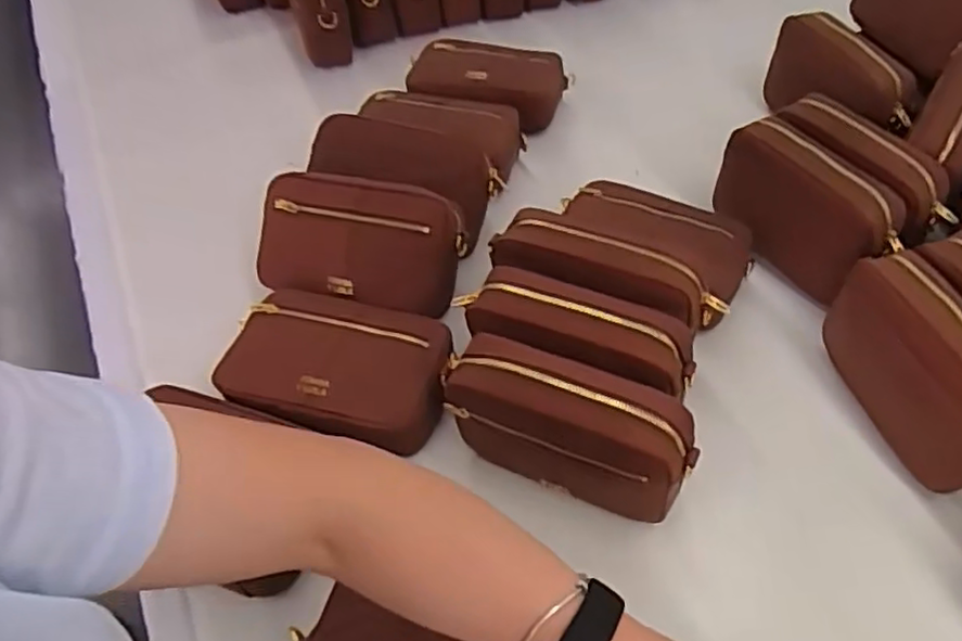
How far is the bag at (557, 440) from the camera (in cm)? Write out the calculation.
Opposite edges: (445, 372), (692, 470)
Real size ≈ 20.9 cm
Apparent size = √((692 - 445)² + (470 - 372)²) = 266 px
Focal length ≈ 710 px
Depth = focal length · real size / apparent size = 710 · 20.9 / 266 = 55.8 cm
